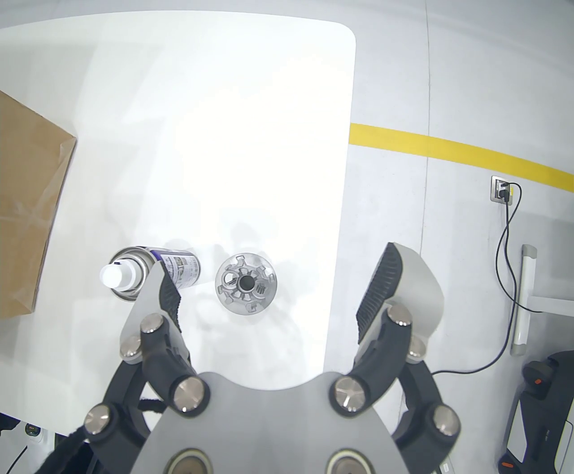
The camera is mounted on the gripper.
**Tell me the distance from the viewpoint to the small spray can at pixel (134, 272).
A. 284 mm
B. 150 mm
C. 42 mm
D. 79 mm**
B. 150 mm

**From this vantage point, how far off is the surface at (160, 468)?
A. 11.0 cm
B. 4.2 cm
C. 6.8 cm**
B. 4.2 cm

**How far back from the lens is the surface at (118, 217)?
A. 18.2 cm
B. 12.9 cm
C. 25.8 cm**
C. 25.8 cm

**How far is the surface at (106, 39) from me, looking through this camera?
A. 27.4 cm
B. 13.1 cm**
A. 27.4 cm

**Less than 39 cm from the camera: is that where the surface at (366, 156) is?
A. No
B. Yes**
A. No

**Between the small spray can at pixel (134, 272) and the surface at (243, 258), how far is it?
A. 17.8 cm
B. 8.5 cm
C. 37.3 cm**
B. 8.5 cm

